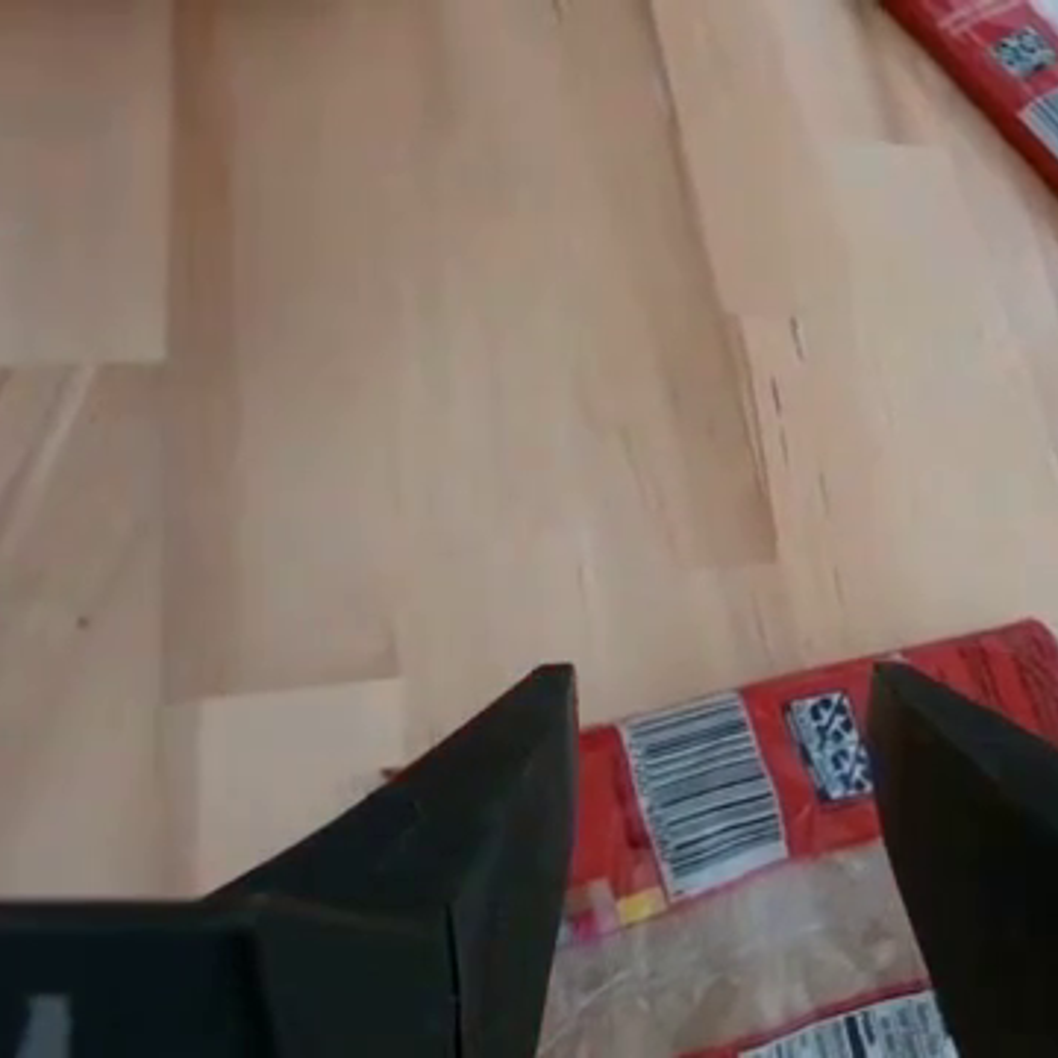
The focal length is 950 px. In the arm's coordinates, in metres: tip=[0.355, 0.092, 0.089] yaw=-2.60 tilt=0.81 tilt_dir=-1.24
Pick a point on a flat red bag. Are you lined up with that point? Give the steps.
Flat red bag: pixel (812, 809)
Spot straight below the gripper: (599, 805)
Offset right in the image ≈ 0.045 m
Offset up in the image ≈ 0.001 m
Image right, in the arm's axes = (cos(yaw), sin(yaw)) = (cos(-2.60), sin(-2.60)) = (-0.857, -0.516)
Image up, in the arm's axes = (-sin(yaw), cos(yaw)) = (0.516, -0.857)
Move = offset right × image right + offset up × image up = 0.045 × (-0.857, -0.516) + 0.001 × (0.516, -0.857) = (-0.038, -0.024) m
Goal = tip + move = (0.355, 0.092) + (-0.038, -0.024) = (0.317, 0.068) m
Distance to move = √((-0.038)² + (-0.024)²) = 0.045 m
Lined up (within 0.02 m)? 0.045 ≥ 0.02, so no
